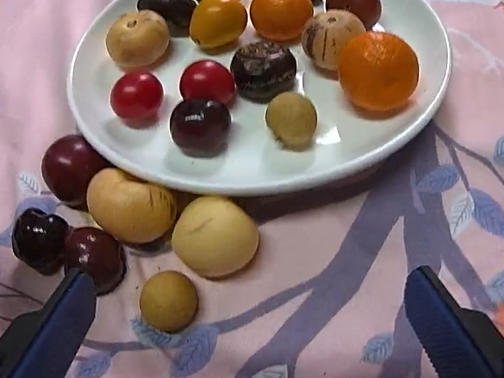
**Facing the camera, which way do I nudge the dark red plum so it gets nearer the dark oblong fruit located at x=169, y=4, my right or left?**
right

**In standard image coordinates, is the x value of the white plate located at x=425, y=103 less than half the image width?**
no

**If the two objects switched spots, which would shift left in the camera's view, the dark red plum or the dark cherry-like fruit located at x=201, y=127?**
the dark red plum

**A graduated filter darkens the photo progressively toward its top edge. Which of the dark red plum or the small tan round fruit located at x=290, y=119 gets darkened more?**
the dark red plum

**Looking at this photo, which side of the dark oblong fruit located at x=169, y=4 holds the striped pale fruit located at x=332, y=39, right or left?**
right

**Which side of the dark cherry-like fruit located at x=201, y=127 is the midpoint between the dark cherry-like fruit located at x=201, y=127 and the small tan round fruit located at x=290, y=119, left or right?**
right

